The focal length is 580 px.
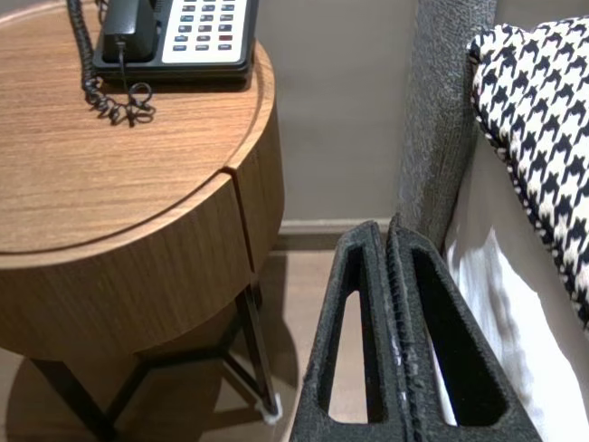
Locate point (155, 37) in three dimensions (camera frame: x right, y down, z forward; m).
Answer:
(-0.133, -0.176, 0.581)

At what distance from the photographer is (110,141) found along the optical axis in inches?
21.46

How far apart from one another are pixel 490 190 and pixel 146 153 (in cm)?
30.9

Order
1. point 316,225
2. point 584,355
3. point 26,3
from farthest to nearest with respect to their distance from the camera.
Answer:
1. point 316,225
2. point 26,3
3. point 584,355

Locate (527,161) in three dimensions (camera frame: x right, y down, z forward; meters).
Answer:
(0.163, -0.041, 0.403)

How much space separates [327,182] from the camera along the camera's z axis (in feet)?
3.264

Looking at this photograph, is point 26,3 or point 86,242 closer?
point 86,242

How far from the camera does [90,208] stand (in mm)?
494

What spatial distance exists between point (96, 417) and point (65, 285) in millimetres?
474

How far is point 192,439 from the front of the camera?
0.903 meters

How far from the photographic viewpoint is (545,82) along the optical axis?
1.386 ft

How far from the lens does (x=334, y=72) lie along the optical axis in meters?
0.829

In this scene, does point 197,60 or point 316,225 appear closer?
point 197,60

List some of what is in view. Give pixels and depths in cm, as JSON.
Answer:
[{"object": "table", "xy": [37, 160], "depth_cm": 53.2}, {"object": "telephone", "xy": [182, 11], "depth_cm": 60.8}]

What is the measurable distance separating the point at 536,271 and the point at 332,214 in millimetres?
640

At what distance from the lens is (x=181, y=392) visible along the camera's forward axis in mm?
960

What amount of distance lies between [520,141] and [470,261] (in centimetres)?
16.6

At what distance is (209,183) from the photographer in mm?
501
